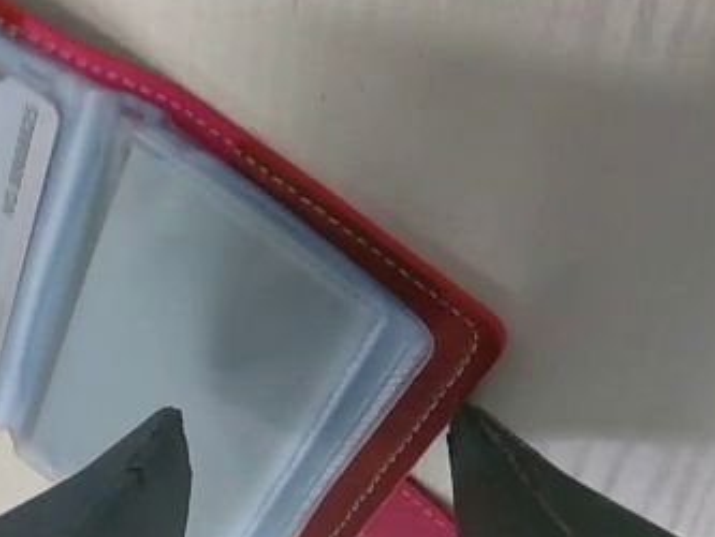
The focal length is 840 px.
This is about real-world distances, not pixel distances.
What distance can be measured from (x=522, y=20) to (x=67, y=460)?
13.4cm

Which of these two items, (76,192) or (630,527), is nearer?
(630,527)

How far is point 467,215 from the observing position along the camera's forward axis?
0.445ft

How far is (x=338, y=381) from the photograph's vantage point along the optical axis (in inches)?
5.80

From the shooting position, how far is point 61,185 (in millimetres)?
154

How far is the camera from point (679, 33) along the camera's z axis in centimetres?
11.4

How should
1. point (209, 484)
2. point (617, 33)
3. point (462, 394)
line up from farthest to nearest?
1. point (209, 484)
2. point (462, 394)
3. point (617, 33)

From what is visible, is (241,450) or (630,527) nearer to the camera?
(630,527)

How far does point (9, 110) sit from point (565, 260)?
10.1cm

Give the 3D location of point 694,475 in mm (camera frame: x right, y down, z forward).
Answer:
(55, 34, 135)

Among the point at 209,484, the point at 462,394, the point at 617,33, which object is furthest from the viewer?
the point at 209,484

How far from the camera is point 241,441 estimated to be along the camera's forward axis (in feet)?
0.526

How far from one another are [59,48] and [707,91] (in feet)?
0.352

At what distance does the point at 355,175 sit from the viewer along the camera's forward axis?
141mm

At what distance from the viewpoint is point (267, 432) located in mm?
157

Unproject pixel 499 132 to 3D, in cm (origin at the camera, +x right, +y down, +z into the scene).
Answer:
(2.1, -2.0, 12.9)

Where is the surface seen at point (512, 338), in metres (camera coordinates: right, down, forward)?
(0.026, 0.012, 0.140)

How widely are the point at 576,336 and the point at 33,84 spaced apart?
103 mm

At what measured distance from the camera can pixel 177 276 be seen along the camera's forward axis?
153 mm

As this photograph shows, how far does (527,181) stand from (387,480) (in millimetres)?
62

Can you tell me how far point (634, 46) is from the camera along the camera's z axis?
0.384 feet

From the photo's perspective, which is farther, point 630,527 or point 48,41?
point 48,41

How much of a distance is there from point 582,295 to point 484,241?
0.018m
